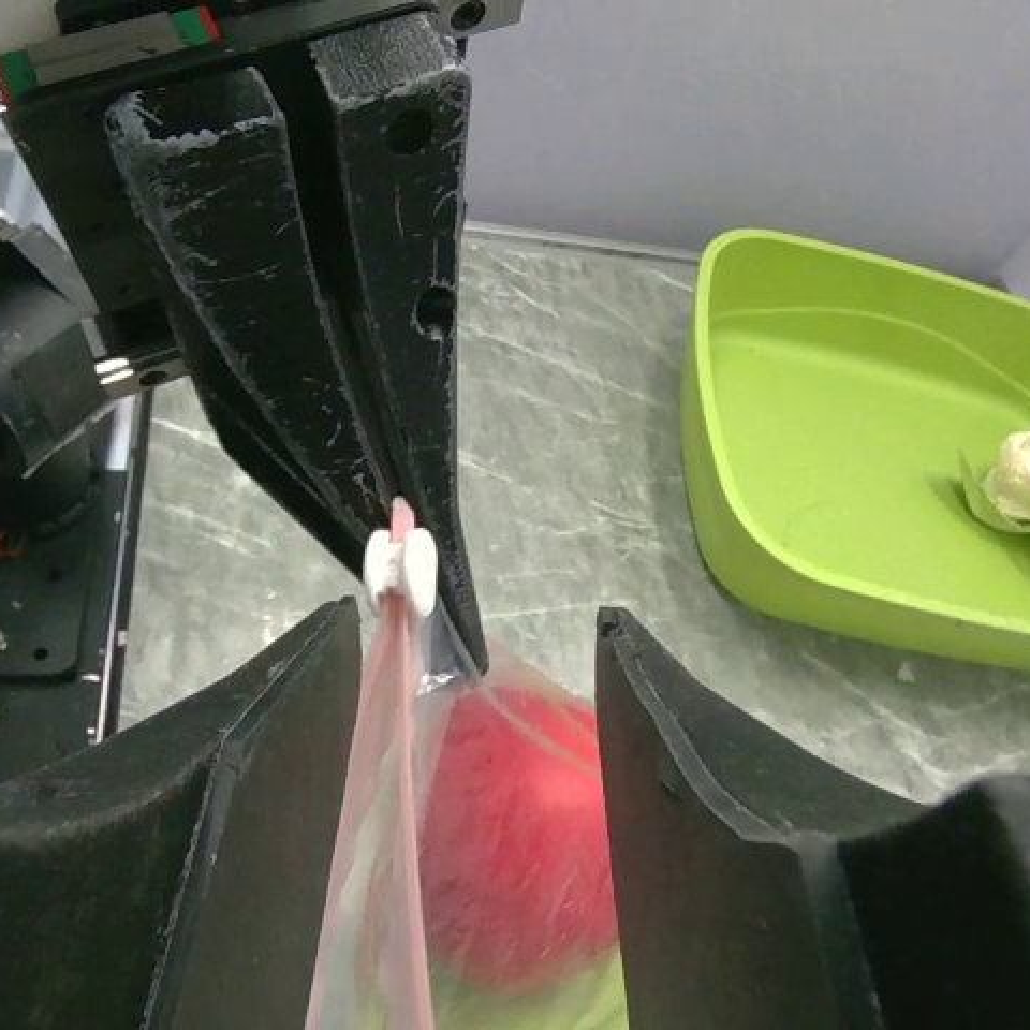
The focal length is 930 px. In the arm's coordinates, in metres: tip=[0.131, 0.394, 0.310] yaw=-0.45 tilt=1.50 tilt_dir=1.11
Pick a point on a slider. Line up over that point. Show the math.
Slider: pixel (402, 569)
Going straight down, the gripper lands at: (430, 713)
Gap right in the image ≈ -0.011 m
Gap up in the image ≈ 0.014 m
Image right, in the arm's axes = (cos(yaw), sin(yaw)) = (cos(-0.45), sin(-0.45)) = (0.900, -0.435)
Image up, in the arm's axes = (-sin(yaw), cos(yaw)) = (0.435, 0.900)
Move = gap right * image right + gap up * image up = -0.011 * (0.900, -0.435) + 0.014 * (0.435, 0.900) = (-0.004, 0.017) m
New position = tip + move = (0.131, 0.394) + (-0.004, 0.017) = (0.127, 0.411) m
Length of the move = sqrt((-0.004)^2 + 0.017^2) = 0.017 m
Already lined up (within 0.02 m)? 0.017 < 0.02, so yes
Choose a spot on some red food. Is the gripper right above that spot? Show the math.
Red food: pixel (516, 827)
Going straight down, the gripper lands at: (430, 713)
Gap right in the image ≈ 0.031 m
Gap up in the image ≈ -0.004 m
Image right, in the arm's axes = (cos(yaw), sin(yaw)) = (cos(-0.45), sin(-0.45)) = (0.900, -0.435)
Image up, in the arm's axes = (-sin(yaw), cos(yaw)) = (0.435, 0.900)
Move = gap right * image right + gap up * image up = 0.031 * (0.900, -0.435) + (-0.004) * (0.435, 0.900) = (0.026, -0.017) m
New position = tip + move = (0.131, 0.394) + (0.026, -0.017) = (0.157, 0.377) m
Length of the move = sqrt(0.026^2 + (-0.017)^2) = 0.031 m
Lined up (within 0.02 m)? 0.031 >= 0.02, so no
